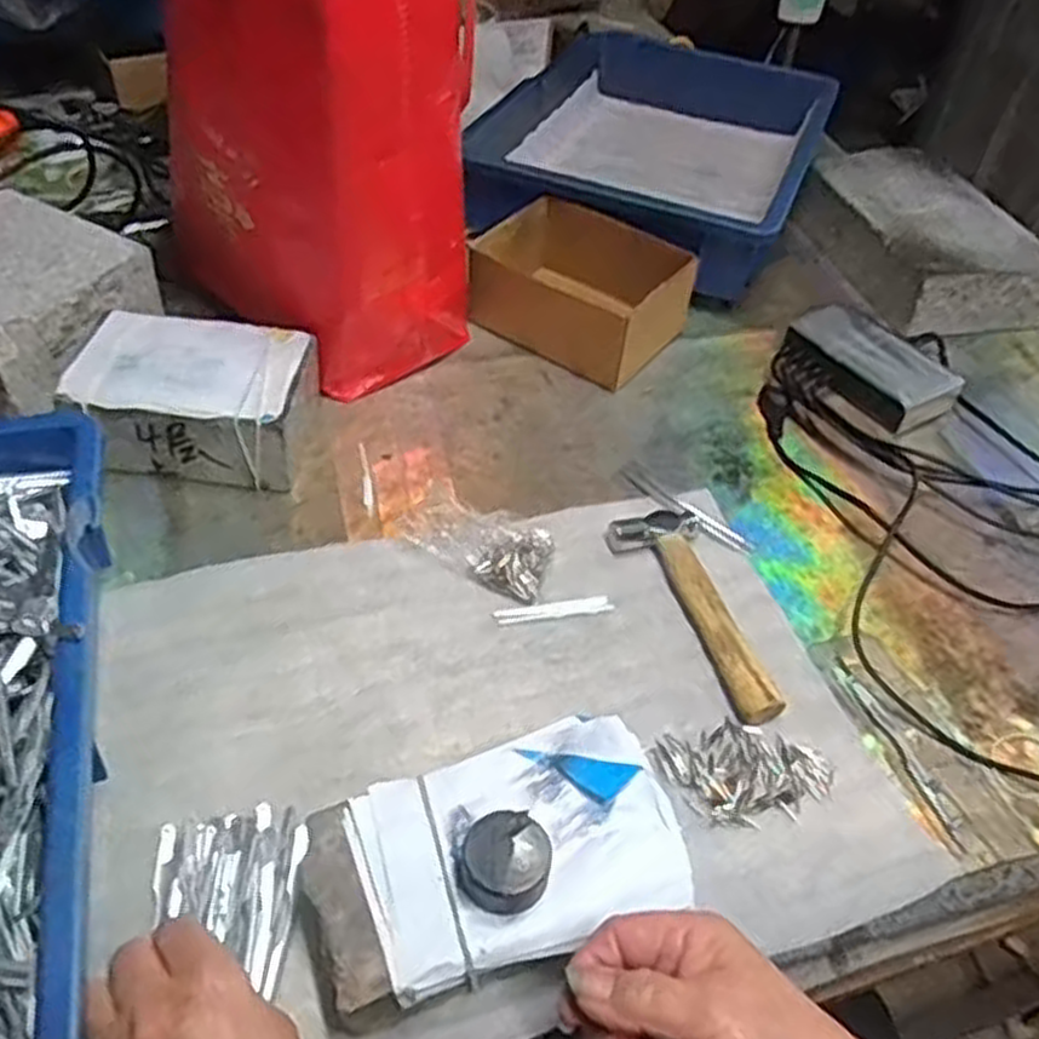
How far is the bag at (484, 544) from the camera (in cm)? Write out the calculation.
Edge pixels: (396, 520), (541, 588)
Actual span ≈ 10.2 cm
Span in the image = √((541 − 396)² + (588 − 520)²) = 160 px
Focal length ≈ 930 px
Distance from the camera = focal length × actual span / span in the image = 930 × 10.2 / 160 = 59.3 cm
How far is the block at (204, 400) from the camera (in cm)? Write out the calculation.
Edge pixels: (56, 386), (317, 420)
Actual span ≈ 18.0 cm
Span in the image = √((317 − 56)² + (420 − 386)²) = 263 px
Distance from the camera = focal length × actual span / span in the image = 930 × 18.0 / 263 = 63.7 cm
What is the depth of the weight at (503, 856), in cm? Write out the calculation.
Edge pixels: (503, 810), (503, 915)
Actual span ≈ 4.7 cm
Span in the image = 915 − 810 = 105 px
Distance from the camera = focal length × actual span / span in the image = 930 × 4.7 / 105 = 41.6 cm
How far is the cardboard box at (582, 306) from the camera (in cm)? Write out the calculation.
Edge pixels: (471, 240), (678, 334)
Actual span ≈ 18.5 cm
Span in the image = √((678 − 471)² + (334 − 240)²) = 227 px
Distance from the camera = focal length × actual span / span in the image = 930 × 18.5 / 227 = 75.8 cm
